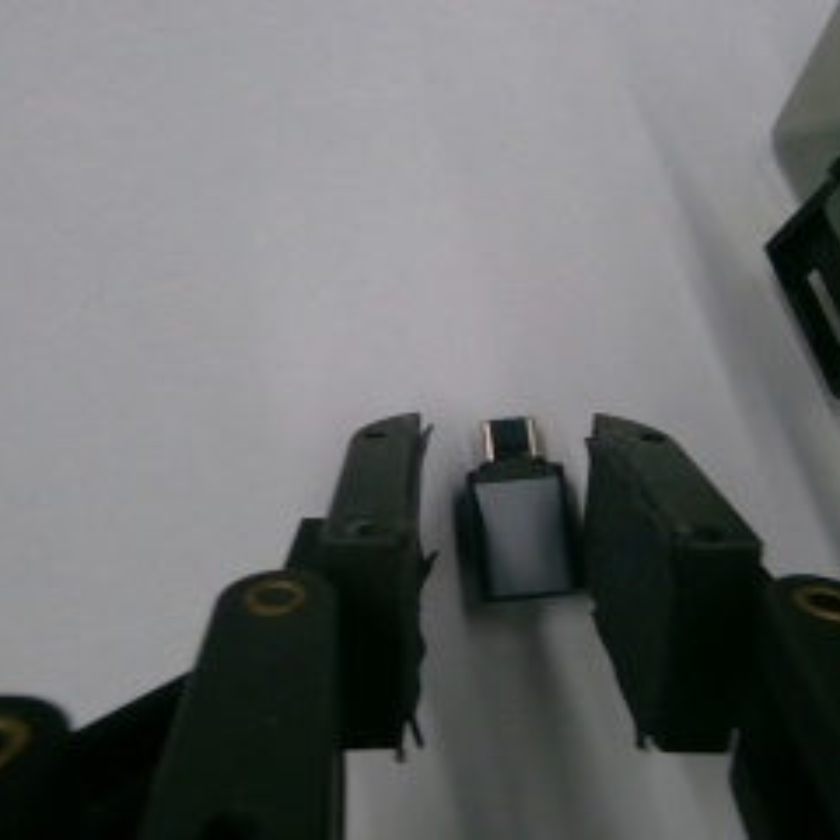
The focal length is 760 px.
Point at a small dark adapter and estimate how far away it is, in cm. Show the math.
Location: (519, 526)
Edges: (504, 422), (529, 596)
Size in pixels = √((529 - 504)² + (596 - 422)²) = 176 px
True size ≈ 2.5 cm
Depth = focal length · true size / size in pixels = 760 · 2.5 / 176 = 10.8 cm
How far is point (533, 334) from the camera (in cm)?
12.2
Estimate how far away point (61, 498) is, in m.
0.116
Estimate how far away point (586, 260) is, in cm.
12.6
